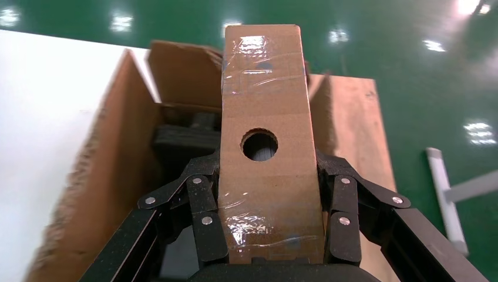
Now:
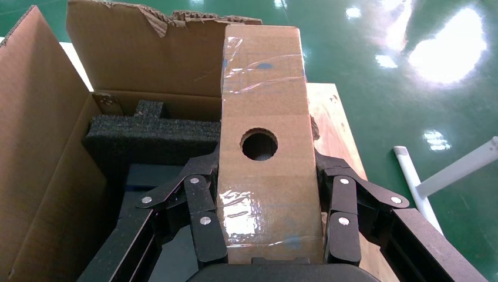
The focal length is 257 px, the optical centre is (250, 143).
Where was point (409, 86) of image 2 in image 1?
[455, 83]
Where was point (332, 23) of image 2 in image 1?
[380, 9]
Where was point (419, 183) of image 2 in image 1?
[448, 188]
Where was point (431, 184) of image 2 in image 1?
[461, 191]
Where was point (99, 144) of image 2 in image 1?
[163, 149]
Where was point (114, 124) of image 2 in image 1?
[176, 134]
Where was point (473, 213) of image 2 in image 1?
out of view
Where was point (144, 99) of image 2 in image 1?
[199, 111]
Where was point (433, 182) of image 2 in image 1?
[463, 189]
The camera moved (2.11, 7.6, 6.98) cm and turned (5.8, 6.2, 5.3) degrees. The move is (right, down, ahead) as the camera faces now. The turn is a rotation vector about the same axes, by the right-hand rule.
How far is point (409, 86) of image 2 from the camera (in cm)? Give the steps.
Match in image 1: (455, 83)
Lens distortion: small
Without the rotation = (455, 83) rotated by (-5.8, -6.2, -5.3) degrees = (405, 98)
Disparity in y = 98 - 86 = 12 px
Pixels from centre = 98 - 143 = -45 px
Depth = (focal length * move down - pixels from centre * move ahead) / disparity = (257 * 7.6 - (-45) * 6.98) / 12 = (1953.2 - (-314.1)) / 12 = 2267.3 / 12 = 188.9 cm
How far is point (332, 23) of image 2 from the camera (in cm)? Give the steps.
Match in image 1: (380, 9)
Lens distortion: small
Without the rotation = (380, 9) rotated by (-5.8, -6.2, -5.3) degrees = (331, 36)
Disparity in y = 36 - 23 = 13 px
Pixels from centre = 36 - 143 = -107 px
Depth = (focal length * move down - pixels from centre * move ahead) / disparity = (257 * 7.6 - (-107) * 6.98) / 13 = (1953.2 - (-746.86)) / 13 = 2700.06 / 13 = 207.7 cm
